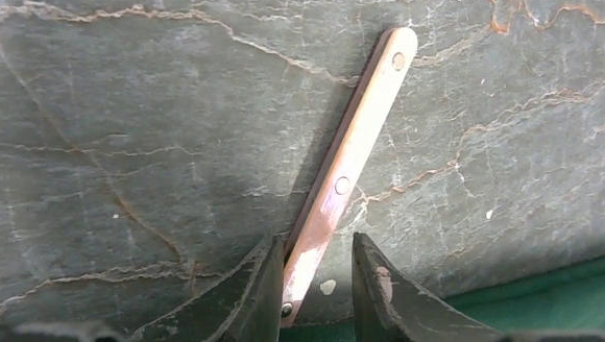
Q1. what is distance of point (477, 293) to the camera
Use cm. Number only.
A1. 22.2

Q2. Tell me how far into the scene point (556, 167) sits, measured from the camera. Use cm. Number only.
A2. 24.5

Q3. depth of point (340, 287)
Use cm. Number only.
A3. 17.4

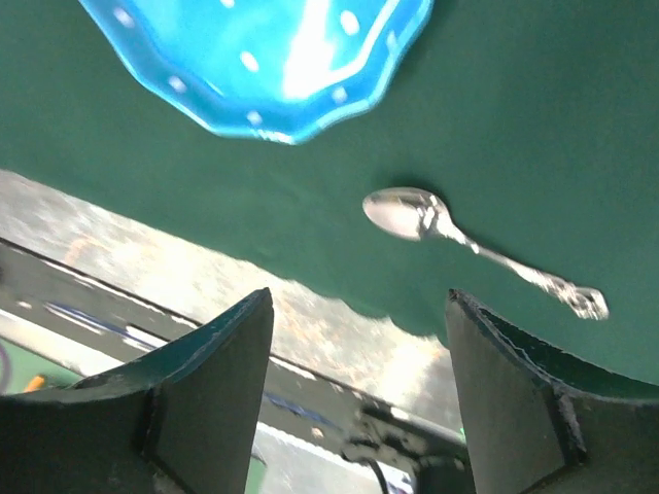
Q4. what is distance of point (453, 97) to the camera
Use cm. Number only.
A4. 22.8

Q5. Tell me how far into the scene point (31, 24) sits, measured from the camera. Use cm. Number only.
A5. 29.6

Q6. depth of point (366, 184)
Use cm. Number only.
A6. 27.6

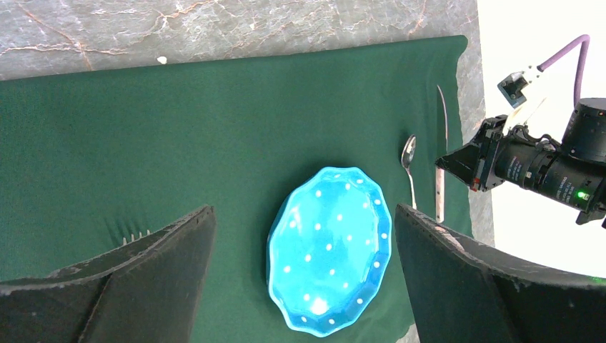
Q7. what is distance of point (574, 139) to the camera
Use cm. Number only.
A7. 33.4

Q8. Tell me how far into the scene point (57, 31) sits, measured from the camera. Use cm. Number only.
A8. 21.4

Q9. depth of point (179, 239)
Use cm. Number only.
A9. 10.6

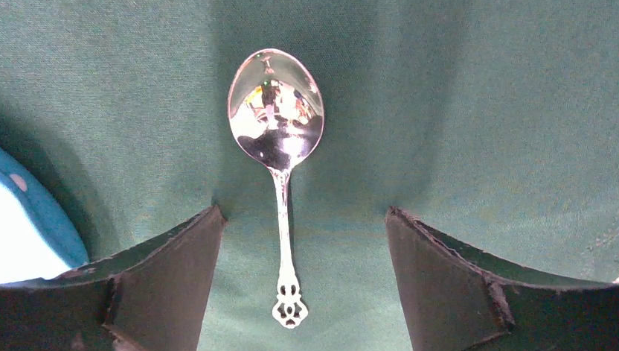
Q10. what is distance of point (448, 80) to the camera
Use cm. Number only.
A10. 12.1

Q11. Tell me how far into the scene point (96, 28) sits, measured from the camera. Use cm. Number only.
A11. 10.5

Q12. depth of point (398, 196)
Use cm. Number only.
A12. 14.9

